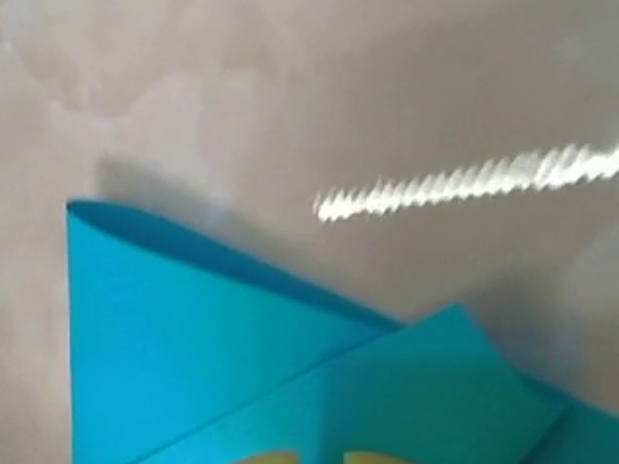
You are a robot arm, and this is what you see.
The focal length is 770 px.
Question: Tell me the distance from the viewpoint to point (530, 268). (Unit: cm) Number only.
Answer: 7.9

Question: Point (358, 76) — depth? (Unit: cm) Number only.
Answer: 8.7

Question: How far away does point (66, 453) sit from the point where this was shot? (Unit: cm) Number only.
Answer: 14.3

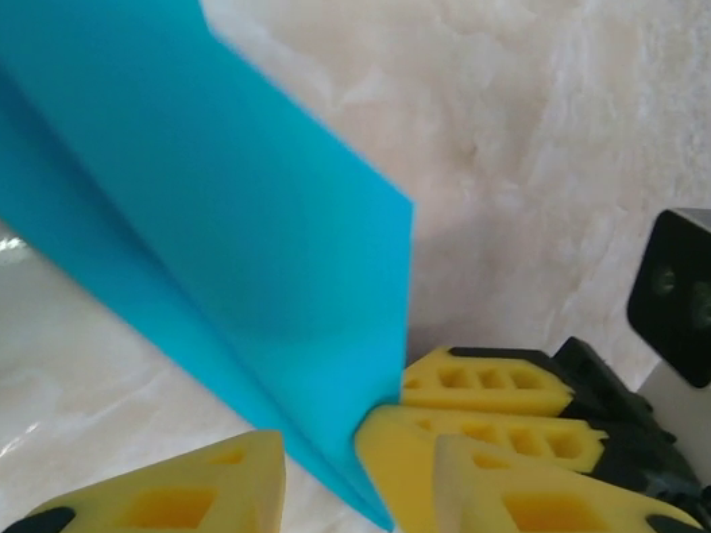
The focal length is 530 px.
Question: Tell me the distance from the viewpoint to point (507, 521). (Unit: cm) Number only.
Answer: 6.2

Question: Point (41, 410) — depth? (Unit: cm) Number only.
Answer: 11.2

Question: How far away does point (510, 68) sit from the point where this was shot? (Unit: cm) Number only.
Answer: 22.6

